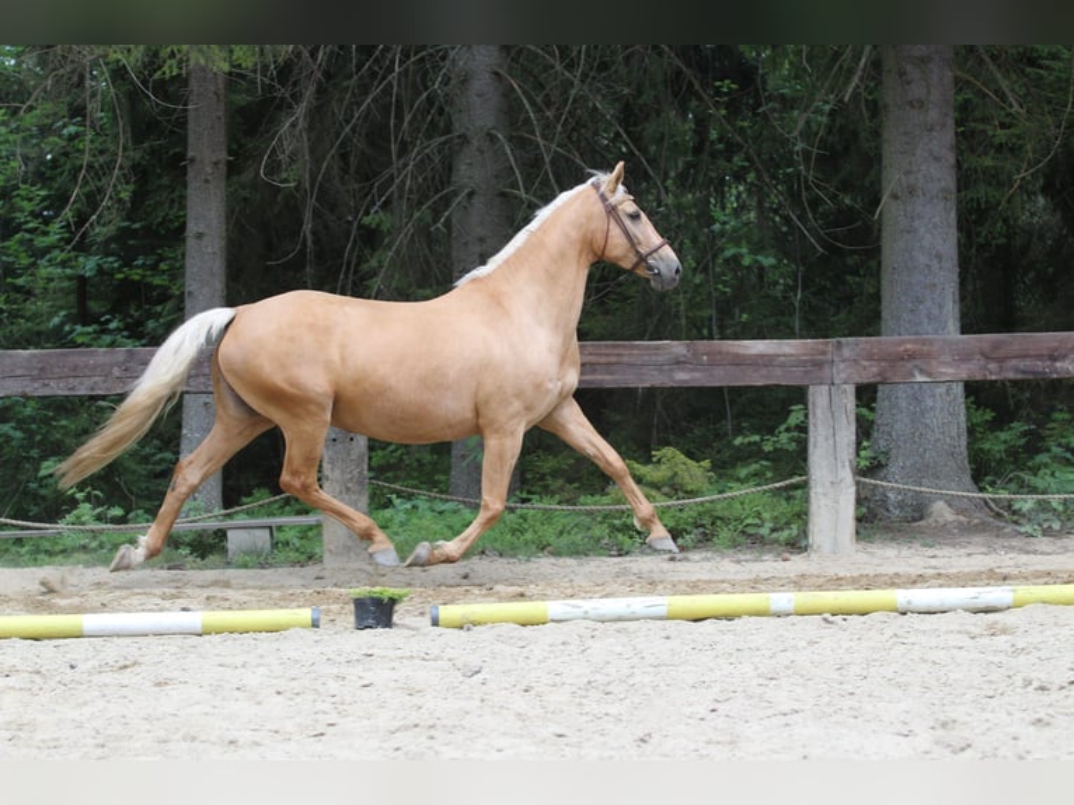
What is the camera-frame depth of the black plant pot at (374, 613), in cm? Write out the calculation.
Edges: (353, 612), (394, 612)
True size across the view ≈ 17.4 cm
Apparent size = 394 - 353 = 41 px
Focal length ≈ 2440 px
Depth = focal length × true size / apparent size = 2440 × 17.4 / 41 = 1035.5 cm
